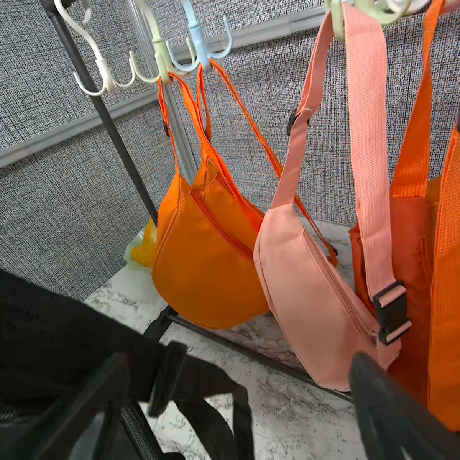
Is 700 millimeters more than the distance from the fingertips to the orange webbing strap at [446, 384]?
Yes.
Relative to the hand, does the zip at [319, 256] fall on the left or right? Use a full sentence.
In the photo, the zip at [319, 256] is found to the right of the gripper.
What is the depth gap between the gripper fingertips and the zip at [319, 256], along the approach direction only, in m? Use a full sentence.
Depth-wise, along the approach, the zip at [319, 256] lies in front of the fingers by 0.27 meters.
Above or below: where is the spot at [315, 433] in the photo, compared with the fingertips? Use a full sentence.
In the photo, the spot at [315, 433] is below the fingertips.
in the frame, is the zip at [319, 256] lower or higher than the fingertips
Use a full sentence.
In the frame, the zip at [319, 256] appears higher than the fingertips.
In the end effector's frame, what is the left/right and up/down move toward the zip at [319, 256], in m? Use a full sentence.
In the gripper's own frame, pointing the fingers straight at the zip at [319, 256] calls for a shift of 0.12 meters right and 0.13 meters down.
